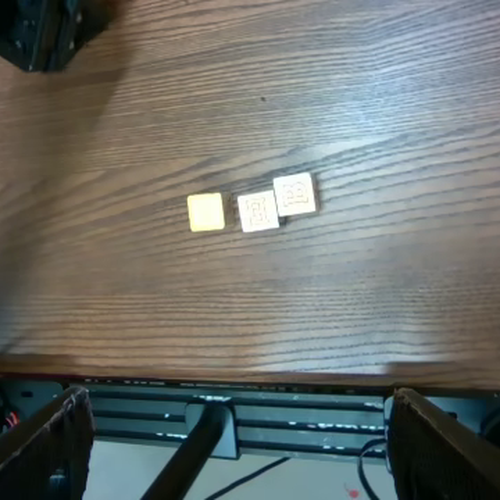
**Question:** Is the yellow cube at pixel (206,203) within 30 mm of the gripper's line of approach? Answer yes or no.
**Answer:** no

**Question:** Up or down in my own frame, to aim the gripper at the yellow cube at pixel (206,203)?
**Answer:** down

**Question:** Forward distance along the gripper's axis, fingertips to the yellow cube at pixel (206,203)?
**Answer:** about 28.3 cm

